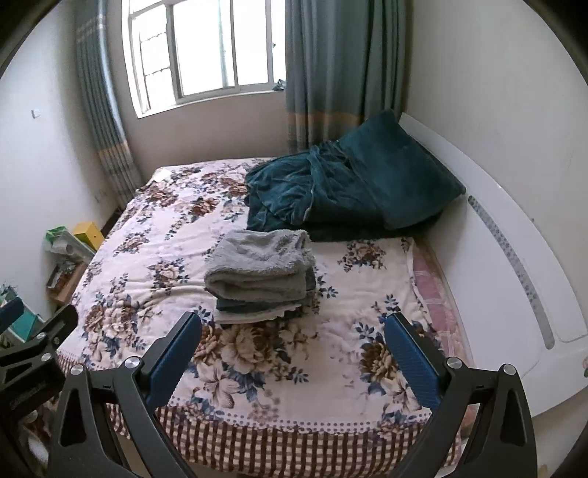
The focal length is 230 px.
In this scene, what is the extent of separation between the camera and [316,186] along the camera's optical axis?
1.029 metres

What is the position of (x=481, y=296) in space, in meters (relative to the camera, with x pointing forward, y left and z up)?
(0.673, -0.768, -0.195)

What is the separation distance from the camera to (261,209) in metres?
1.173

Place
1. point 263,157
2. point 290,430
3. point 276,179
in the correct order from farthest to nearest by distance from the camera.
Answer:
point 263,157 → point 276,179 → point 290,430

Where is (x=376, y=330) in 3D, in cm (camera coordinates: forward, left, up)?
(75.1, -30.3, -29.7)

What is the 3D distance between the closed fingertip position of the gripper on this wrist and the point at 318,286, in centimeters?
77.5

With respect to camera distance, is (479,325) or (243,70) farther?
(243,70)

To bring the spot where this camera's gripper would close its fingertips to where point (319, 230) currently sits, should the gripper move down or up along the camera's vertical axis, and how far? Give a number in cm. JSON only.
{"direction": "up", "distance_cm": 12.5}

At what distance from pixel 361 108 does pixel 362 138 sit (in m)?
0.587

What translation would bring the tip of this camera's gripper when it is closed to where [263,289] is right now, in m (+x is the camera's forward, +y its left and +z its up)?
(0.526, 0.092, -0.081)

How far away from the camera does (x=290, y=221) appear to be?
1.027 metres

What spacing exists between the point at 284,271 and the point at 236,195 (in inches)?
34.72

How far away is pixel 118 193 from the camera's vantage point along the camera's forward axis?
191.3 cm

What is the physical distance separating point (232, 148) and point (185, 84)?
33.46 inches

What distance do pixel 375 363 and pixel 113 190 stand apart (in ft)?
9.492

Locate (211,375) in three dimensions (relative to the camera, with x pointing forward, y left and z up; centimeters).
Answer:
(62.8, 27.8, -42.1)

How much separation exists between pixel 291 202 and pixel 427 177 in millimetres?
665

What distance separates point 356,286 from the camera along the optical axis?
2.905 ft

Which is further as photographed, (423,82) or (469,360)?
(423,82)

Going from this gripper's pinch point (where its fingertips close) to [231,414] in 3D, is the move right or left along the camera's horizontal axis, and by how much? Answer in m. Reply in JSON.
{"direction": "left", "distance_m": 0.197}

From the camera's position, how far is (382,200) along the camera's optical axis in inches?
38.70

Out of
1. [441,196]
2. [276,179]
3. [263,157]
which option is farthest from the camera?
[263,157]

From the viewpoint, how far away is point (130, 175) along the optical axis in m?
1.810

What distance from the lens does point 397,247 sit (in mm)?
1032

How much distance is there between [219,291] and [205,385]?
332 mm

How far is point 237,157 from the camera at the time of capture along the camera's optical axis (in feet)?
6.103
